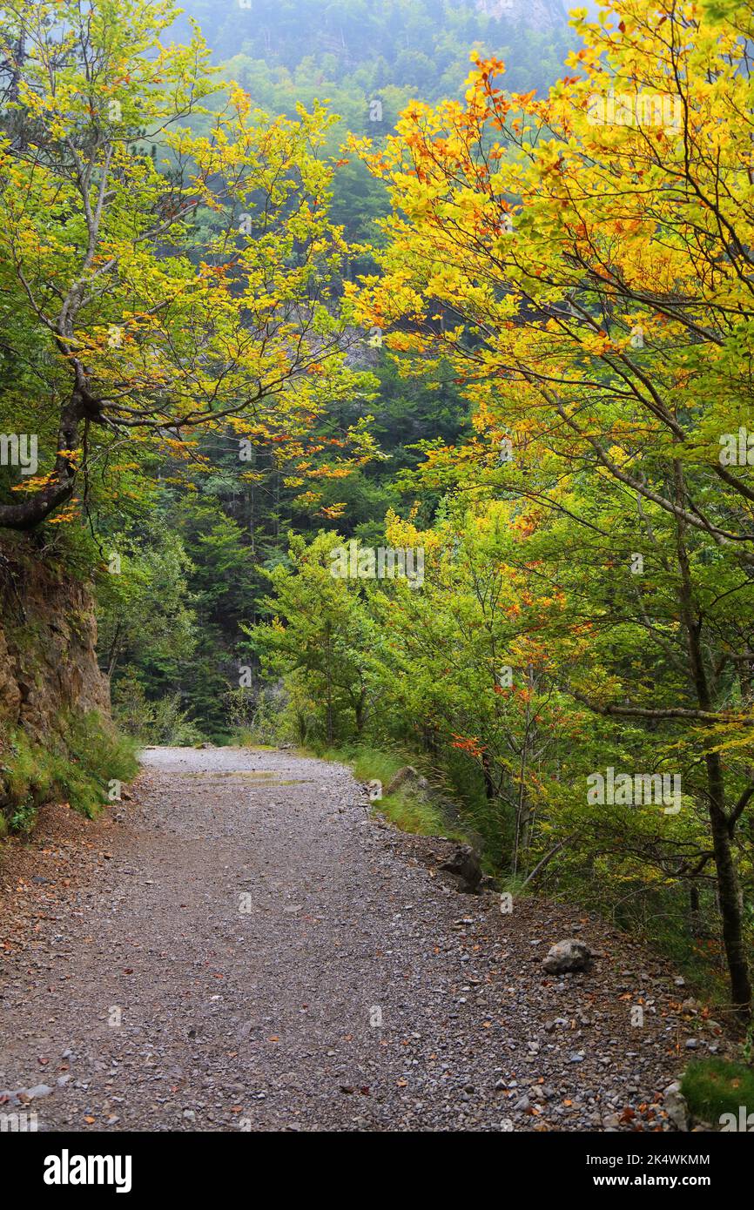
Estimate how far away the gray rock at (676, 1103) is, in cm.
334.2
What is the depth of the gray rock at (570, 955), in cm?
484.0
